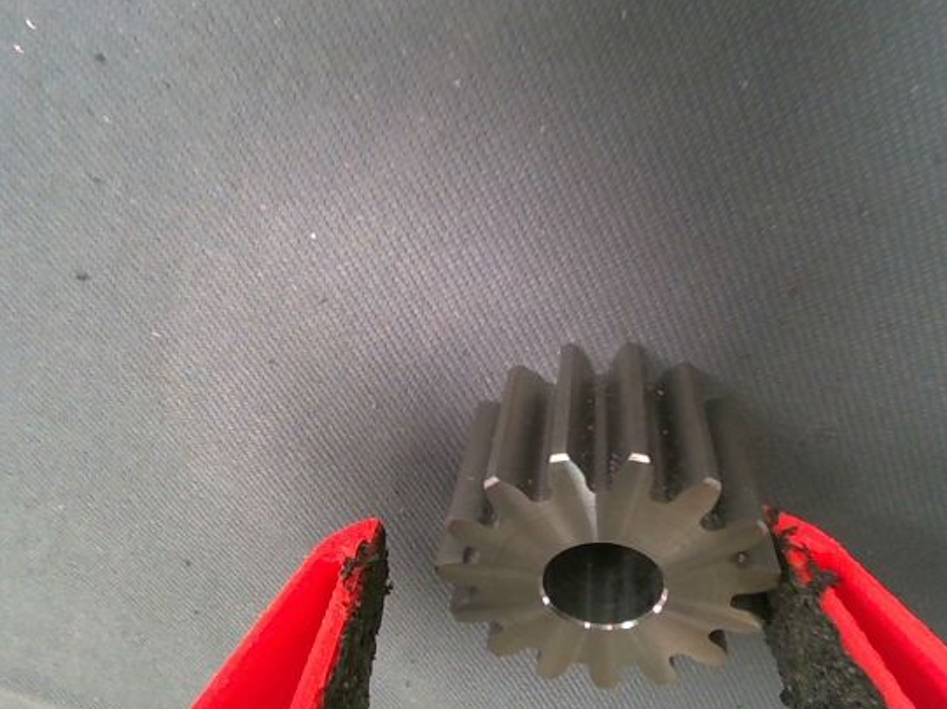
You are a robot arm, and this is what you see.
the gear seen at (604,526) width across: 3.9 cm
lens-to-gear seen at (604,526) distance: 7.5 cm
